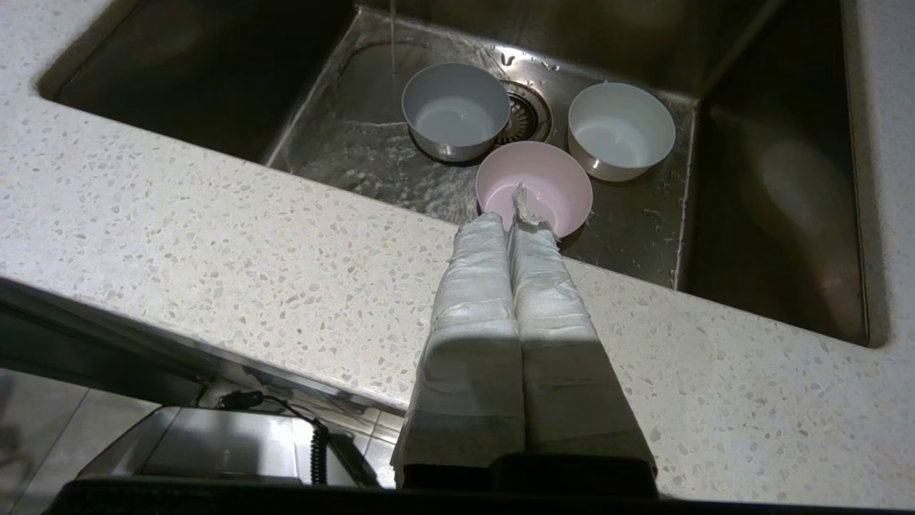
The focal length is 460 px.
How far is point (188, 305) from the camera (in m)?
0.211
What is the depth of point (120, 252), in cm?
22.0
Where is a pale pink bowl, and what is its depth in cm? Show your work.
Pixel: (532, 163)
Endpoints: (476, 179), (592, 196)
Apparent size = √((592 - 476)² + (196 - 179)²) = 117 px
True size ≈ 12.7 cm
Distance = focal length · true size / apparent size = 460 · 12.7 / 117 = 49.9 cm
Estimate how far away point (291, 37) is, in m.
0.519
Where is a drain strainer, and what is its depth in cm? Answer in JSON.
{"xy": [529, 124], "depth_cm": 57.7}
